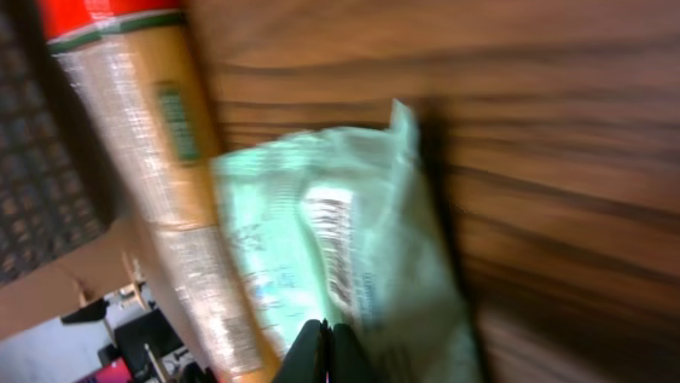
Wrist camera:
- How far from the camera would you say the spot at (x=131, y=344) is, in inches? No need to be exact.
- ~121 in
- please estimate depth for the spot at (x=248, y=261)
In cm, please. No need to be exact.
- ~12 cm
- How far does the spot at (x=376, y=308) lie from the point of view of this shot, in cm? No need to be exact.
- ~8 cm
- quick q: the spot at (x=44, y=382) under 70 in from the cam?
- no
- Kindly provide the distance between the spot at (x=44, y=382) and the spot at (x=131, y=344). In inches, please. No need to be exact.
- ~31 in
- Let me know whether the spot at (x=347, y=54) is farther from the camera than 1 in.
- yes
